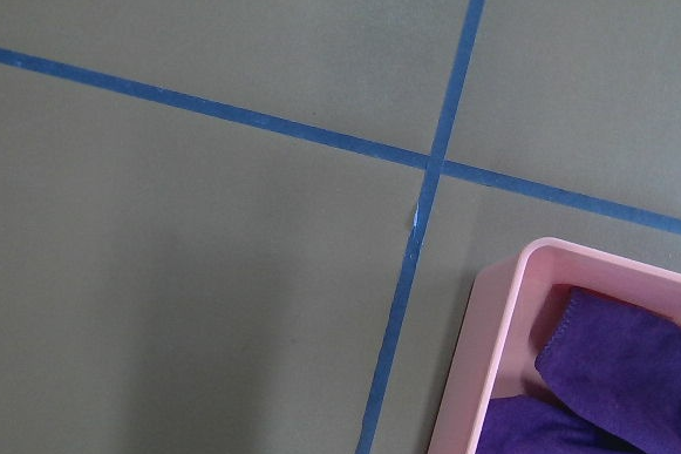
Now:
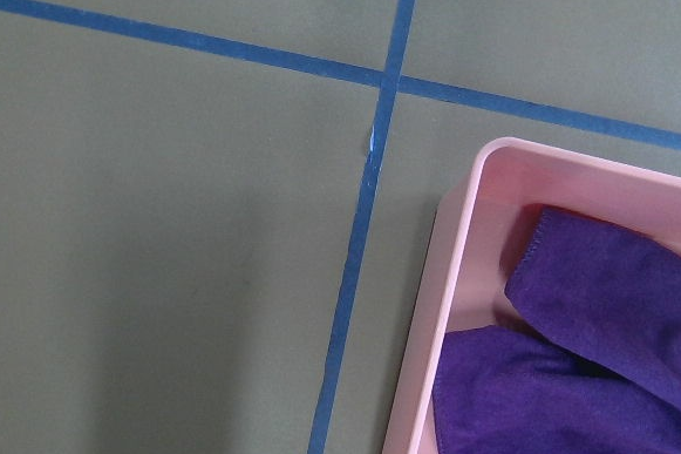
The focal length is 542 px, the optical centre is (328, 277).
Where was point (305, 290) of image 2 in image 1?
[347, 351]
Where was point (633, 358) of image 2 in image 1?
[653, 434]
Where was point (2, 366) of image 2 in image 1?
[63, 408]
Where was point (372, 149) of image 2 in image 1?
[415, 225]
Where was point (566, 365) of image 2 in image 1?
[591, 437]
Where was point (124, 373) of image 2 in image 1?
[175, 420]
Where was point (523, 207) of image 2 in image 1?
[553, 285]
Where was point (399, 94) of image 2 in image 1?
[442, 176]
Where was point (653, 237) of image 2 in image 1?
[673, 319]
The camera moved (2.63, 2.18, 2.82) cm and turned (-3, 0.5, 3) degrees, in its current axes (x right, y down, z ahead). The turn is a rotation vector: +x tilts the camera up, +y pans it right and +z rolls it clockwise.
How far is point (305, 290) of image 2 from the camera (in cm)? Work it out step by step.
Match in image 1: (347, 351)
Lens distortion: small
Without the rotation = (347, 351) rotated by (3, -0.5, -3) degrees = (345, 321)
Shift in x = 345 - 305 = 40 px
Pixels from centre = 345 - 328 = 17 px
Depth = (focal length * move right - pixels from centre * move ahead) / shift = (542 * 2.63 - 17 * 2.82) / 40 = (1425.46 - 47.94) / 40 = 1377.52 / 40 = 34.4 cm
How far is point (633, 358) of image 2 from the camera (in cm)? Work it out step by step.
Match in image 1: (653, 434)
Lens distortion: small
Without the rotation = (653, 434) rotated by (3, -0.5, -3) degrees = (649, 386)
Shift in y = 386 - 358 = 28 px
Pixels from centre = 386 - 277 = 109 px
Depth = (focal length * move down - pixels from centre * move ahead) / shift = (542 * 2.18 - 109 * 2.82) / 28 = (1181.56 - 307.38) / 28 = 874.18 / 28 = 31.2 cm
